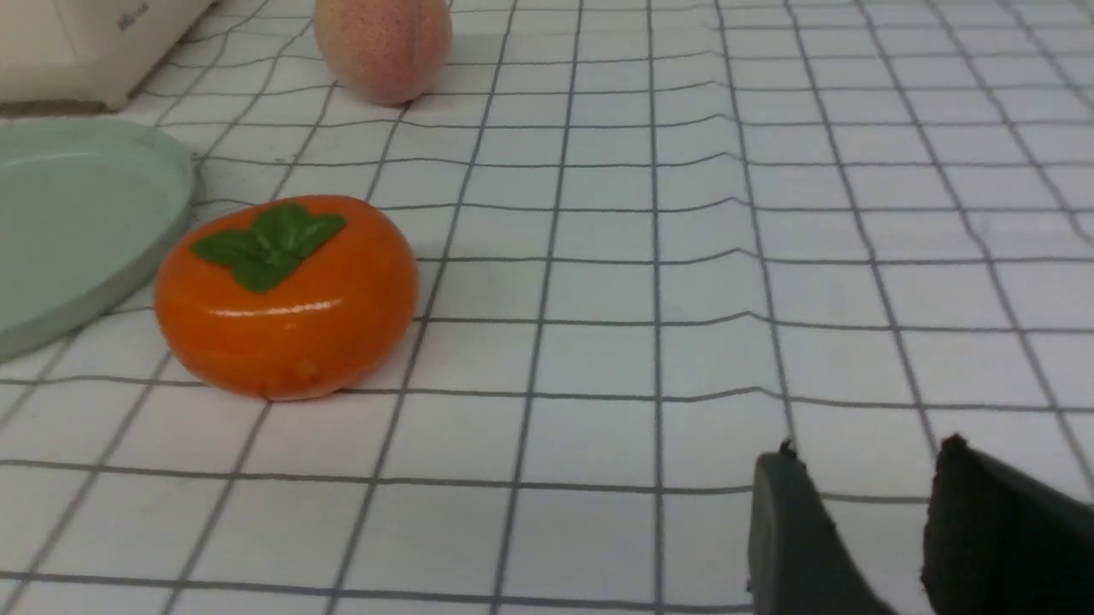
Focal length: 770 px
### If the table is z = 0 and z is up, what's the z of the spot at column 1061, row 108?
It's 0.0 centimeters up.

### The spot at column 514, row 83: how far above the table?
Its height is 0.0 centimeters.

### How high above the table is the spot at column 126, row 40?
Its height is 3.9 centimeters.

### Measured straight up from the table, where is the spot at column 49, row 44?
It's 5.1 centimeters up.

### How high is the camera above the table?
The camera is at 21.2 centimeters.

